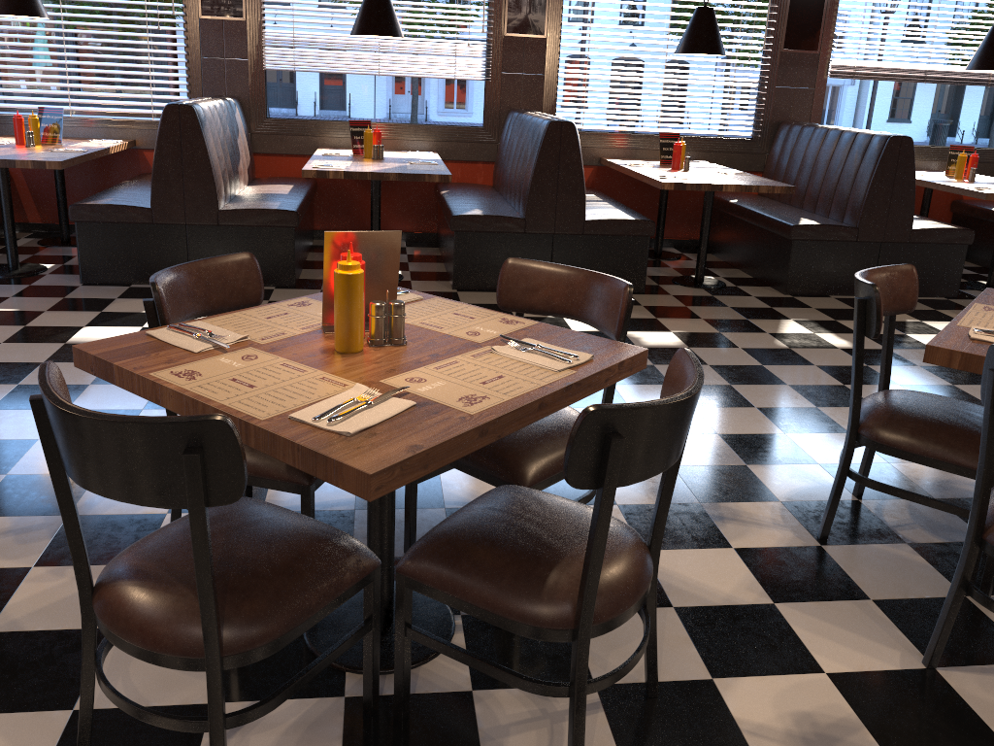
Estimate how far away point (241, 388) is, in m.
1.798
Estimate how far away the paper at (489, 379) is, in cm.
188.4
